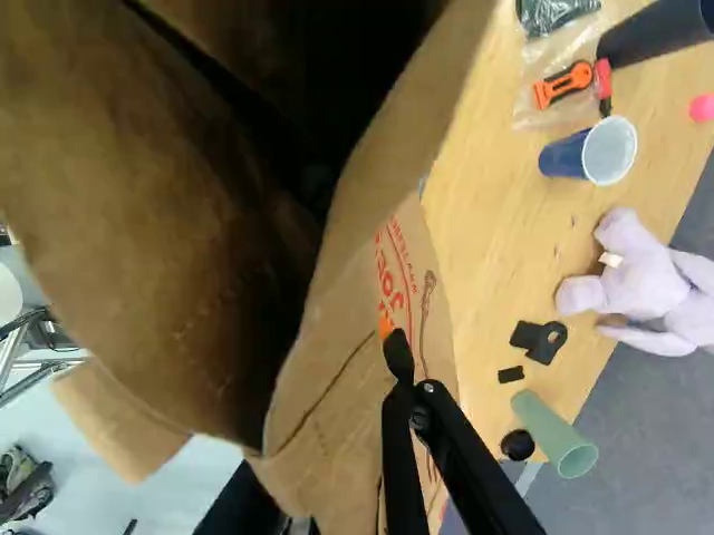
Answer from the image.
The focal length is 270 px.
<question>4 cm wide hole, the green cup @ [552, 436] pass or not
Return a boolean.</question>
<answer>False</answer>
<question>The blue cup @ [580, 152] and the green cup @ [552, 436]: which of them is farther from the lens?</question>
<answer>My answer is the green cup.</answer>
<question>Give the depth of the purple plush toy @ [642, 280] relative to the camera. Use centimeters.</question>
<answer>I'd estimate 45.8 cm.</answer>
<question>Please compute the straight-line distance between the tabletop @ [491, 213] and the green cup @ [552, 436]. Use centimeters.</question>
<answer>Just about 46.5 cm.</answer>
